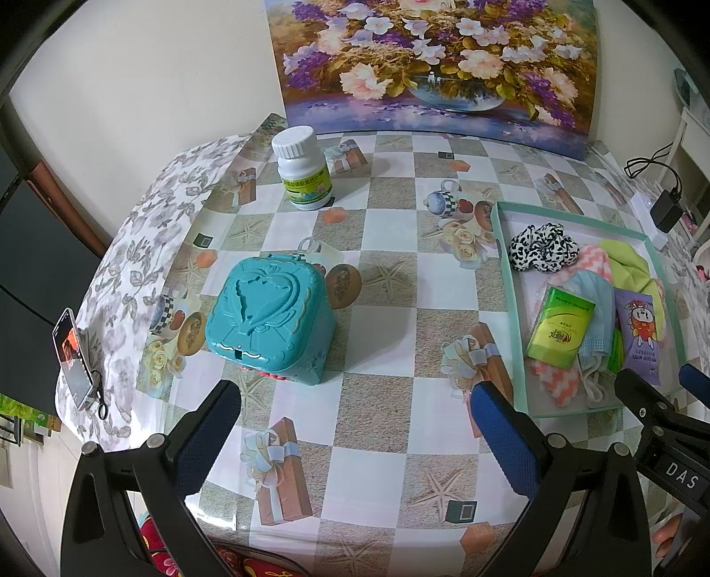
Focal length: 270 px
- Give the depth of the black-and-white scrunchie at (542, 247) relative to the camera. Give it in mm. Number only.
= 229
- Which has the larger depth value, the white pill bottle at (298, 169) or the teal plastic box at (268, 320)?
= white pill bottle
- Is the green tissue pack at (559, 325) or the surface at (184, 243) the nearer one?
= green tissue pack at (559, 325)
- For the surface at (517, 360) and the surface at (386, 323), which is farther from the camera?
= surface at (386, 323)
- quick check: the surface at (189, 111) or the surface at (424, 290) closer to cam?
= surface at (424, 290)
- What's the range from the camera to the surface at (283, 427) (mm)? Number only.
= 219
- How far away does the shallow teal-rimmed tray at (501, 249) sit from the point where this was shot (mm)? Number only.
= 247
